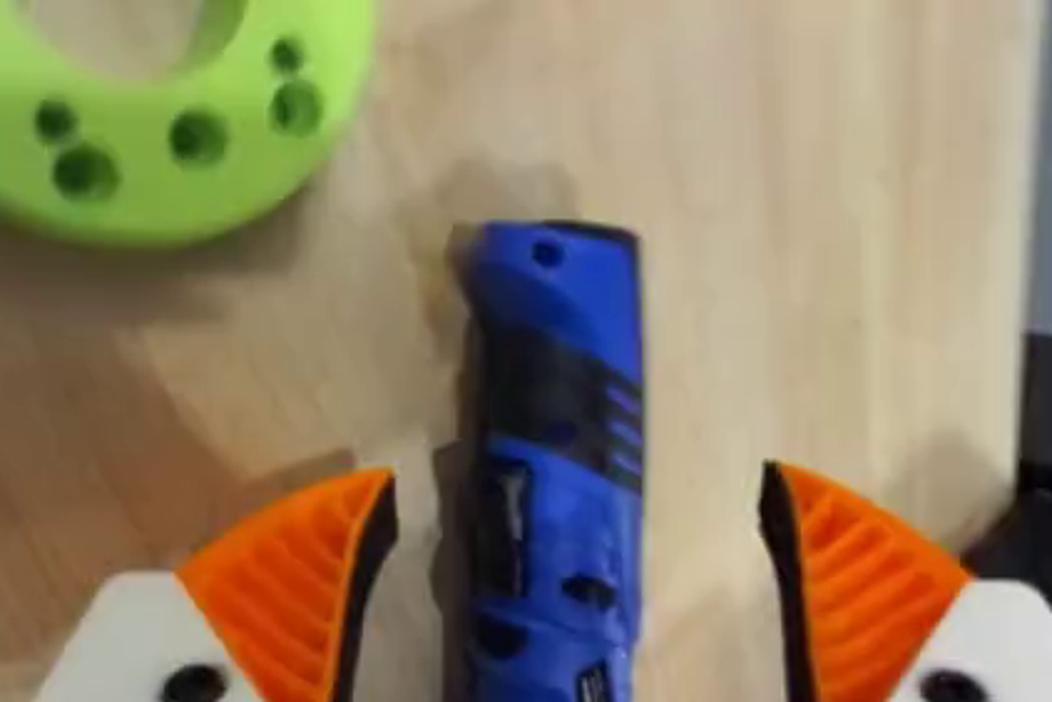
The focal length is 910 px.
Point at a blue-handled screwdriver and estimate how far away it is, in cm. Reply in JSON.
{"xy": [543, 524], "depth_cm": 21.7}
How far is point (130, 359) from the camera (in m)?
0.18
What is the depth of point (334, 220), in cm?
19.7
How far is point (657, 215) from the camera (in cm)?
26.1
